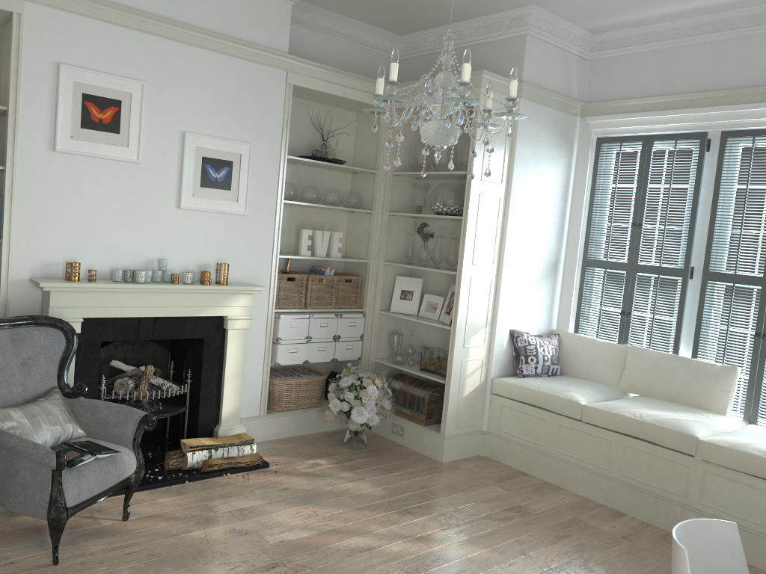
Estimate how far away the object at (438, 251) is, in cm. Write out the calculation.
Endpoints: (439, 236), (435, 266)
Actual size ≈ 24.6 cm
Size in the image = √((439 − 435)² + (266 − 236)²) = 30 px
Focal length ≈ 660 px
Distance = focal length × actual size ÷ size in the image = 660 × 24.6 ÷ 30 = 541.2 cm
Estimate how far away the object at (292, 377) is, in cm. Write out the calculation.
Endpoints: (291, 368), (293, 409)
Actual size ≈ 32.9 cm
Size in the image = √((293 − 291)² + (409 − 368)²) = 41 px
Distance = focal length × actual size ÷ size in the image = 660 × 32.9 ÷ 41 = 529.6 cm
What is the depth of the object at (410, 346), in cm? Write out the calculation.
Endpoints: (413, 330), (408, 364)
Actual size ≈ 28.5 cm
Size in the image = √((413 − 408)² + (364 − 330)²) = 34 px
Distance = focal length × actual size ÷ size in the image = 660 × 28.5 ÷ 34 = 553.2 cm
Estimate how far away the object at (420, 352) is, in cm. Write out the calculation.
Endpoints: (422, 342), (416, 362)
Actual size ≈ 17.9 cm
Size in the image = √((422 − 416)² + (362 − 342)²) = 21 px
Distance = focal length × actual size ÷ size in the image = 660 × 17.9 ÷ 21 = 562.6 cm
